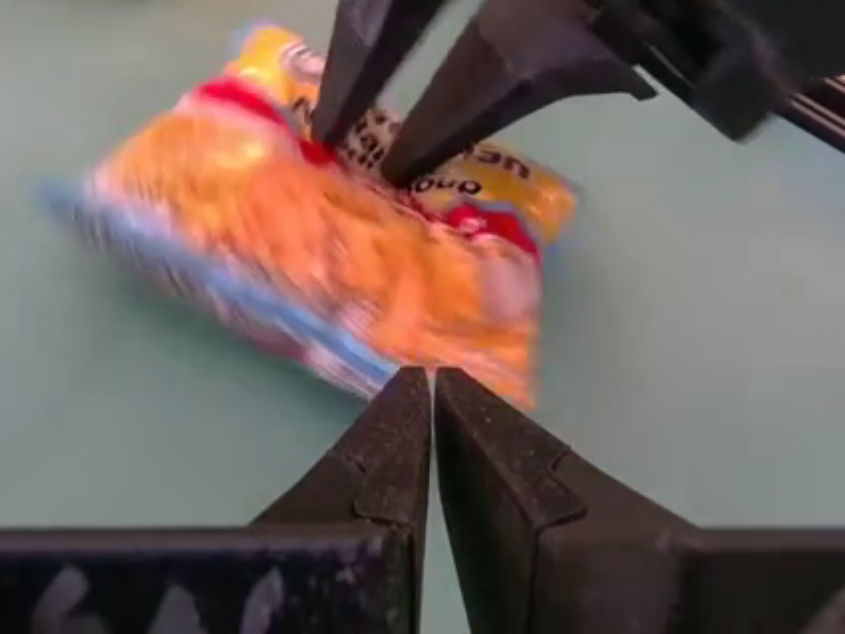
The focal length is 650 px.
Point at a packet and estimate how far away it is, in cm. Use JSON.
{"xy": [370, 277], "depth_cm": 15.8}
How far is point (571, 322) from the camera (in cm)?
23.1
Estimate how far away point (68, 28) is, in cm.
23.9
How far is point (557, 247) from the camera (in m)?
0.253
